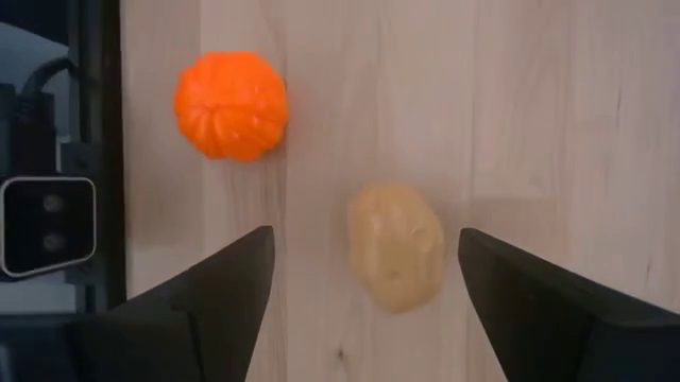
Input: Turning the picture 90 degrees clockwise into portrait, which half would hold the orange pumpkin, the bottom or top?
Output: top
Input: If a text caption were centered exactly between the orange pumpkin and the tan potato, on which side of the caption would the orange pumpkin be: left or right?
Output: left
